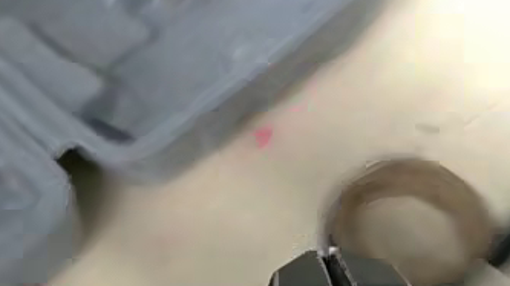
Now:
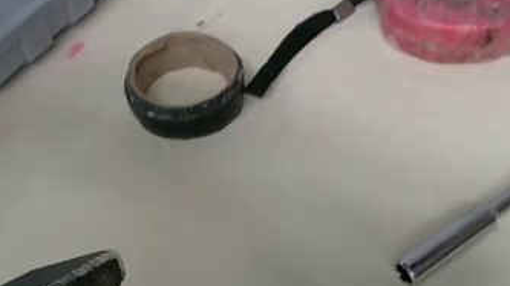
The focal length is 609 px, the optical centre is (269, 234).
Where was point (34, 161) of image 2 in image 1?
out of view
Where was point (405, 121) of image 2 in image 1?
out of view
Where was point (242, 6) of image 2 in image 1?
[491, 114]
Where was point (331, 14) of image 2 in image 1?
out of view
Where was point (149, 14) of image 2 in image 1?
[365, 104]
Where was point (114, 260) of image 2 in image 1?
on the gripper
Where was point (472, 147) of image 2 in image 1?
out of view
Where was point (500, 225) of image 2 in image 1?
out of view
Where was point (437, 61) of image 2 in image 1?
out of view
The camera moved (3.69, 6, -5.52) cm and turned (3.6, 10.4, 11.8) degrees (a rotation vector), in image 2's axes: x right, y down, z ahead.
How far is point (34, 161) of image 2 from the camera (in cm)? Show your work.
Same point in image 1: out of view, so can't triangulate
Depth ~ 20.5 cm
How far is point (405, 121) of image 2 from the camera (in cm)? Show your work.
Same point in image 1: out of view, so can't triangulate
Depth ~ 21.5 cm
